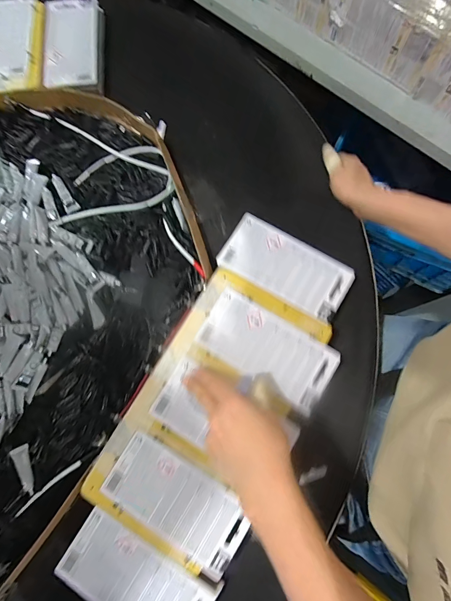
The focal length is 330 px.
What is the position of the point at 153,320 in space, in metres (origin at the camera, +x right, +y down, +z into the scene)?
(-0.097, 0.027, 0.441)

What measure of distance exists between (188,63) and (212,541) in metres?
0.666

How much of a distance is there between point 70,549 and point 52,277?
0.323m

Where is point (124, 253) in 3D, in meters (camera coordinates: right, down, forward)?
(-0.142, -0.064, 0.463)

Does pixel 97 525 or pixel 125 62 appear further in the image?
pixel 125 62

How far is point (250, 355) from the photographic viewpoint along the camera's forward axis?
39.2 centimetres

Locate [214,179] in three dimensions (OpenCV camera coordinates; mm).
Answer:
(-17, -179, 498)

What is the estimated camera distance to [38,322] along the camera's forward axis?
429 millimetres

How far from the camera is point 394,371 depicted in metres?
0.475

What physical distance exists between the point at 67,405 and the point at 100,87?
1.549 feet

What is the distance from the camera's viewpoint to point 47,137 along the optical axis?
499 millimetres

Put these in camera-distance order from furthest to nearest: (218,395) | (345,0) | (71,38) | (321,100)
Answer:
1. (321,100)
2. (71,38)
3. (345,0)
4. (218,395)

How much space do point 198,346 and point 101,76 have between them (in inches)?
17.92

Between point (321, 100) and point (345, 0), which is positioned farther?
point (321, 100)

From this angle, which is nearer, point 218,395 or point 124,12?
point 218,395

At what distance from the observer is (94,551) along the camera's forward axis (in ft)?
1.149

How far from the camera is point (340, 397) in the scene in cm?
44.1

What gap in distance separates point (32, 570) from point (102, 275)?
36.6 cm

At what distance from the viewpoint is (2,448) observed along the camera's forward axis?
1.300 feet

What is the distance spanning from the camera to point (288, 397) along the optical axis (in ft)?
1.252

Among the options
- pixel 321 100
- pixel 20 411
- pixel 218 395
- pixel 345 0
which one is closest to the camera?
pixel 218 395

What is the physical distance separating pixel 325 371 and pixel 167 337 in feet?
0.655

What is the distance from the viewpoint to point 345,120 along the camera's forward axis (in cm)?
69.8
